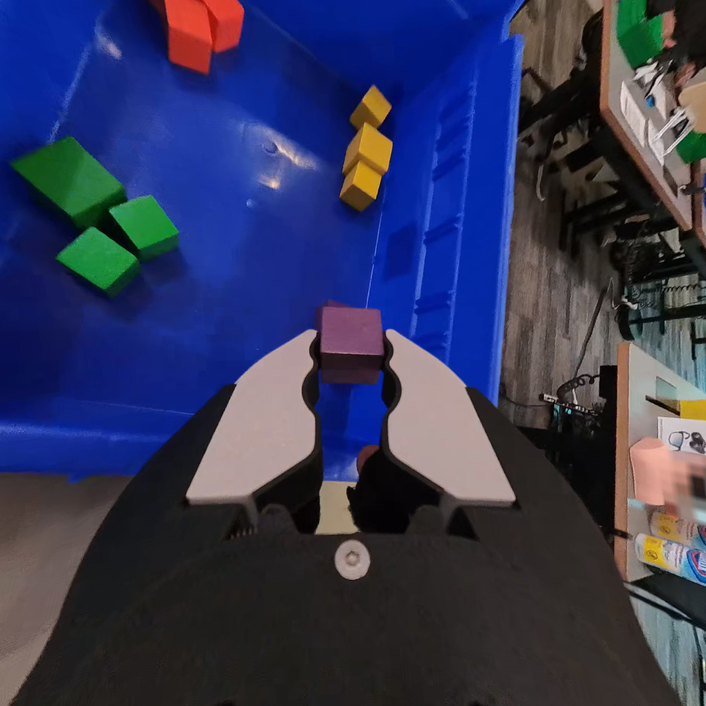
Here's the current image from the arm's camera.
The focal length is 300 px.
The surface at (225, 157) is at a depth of 179 millimetres.
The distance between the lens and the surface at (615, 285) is 2956 millimetres.
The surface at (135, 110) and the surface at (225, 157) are 45 millimetres apart.
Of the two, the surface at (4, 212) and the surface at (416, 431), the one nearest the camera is the surface at (416, 431).
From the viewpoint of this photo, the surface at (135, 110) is 157 millimetres away.
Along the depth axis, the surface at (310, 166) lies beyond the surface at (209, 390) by 42 millimetres.
